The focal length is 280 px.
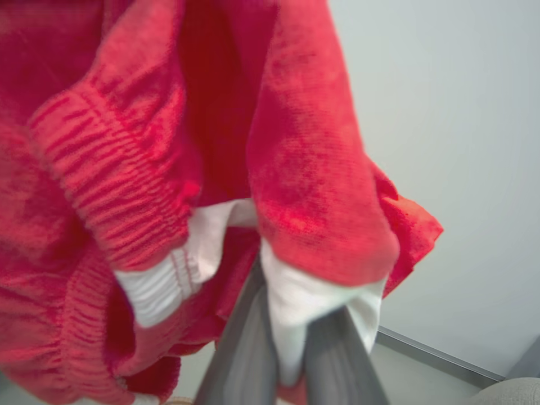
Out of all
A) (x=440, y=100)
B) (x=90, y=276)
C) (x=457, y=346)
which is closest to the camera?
(x=90, y=276)

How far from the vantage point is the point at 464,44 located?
418 millimetres

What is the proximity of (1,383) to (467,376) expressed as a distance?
104.4cm

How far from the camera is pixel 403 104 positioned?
492 millimetres

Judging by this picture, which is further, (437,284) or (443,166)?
(437,284)

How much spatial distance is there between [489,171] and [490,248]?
0.511 ft

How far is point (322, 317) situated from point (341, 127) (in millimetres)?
47

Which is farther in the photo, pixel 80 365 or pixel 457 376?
pixel 457 376

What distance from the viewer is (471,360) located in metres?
0.604

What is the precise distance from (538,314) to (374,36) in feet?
2.045

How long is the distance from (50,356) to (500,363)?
82.1 centimetres

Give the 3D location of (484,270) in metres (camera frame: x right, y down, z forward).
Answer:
(0.431, 0.138, 0.529)

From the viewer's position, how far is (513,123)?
0.428m

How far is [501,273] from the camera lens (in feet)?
1.693

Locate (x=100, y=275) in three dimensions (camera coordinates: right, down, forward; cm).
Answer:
(-5.3, 2.3, 8.8)

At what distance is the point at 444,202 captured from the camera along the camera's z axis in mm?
520

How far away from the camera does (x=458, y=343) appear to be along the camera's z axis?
0.605 m

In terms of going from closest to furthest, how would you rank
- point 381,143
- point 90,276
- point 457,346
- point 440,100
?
point 90,276 → point 440,100 → point 381,143 → point 457,346

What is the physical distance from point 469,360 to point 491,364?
0.045 metres

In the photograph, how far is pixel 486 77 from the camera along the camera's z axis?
42.2 cm

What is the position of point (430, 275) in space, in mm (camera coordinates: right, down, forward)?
(350, 160, 583)

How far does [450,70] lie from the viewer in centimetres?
44.0

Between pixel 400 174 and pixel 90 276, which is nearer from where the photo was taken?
pixel 90 276
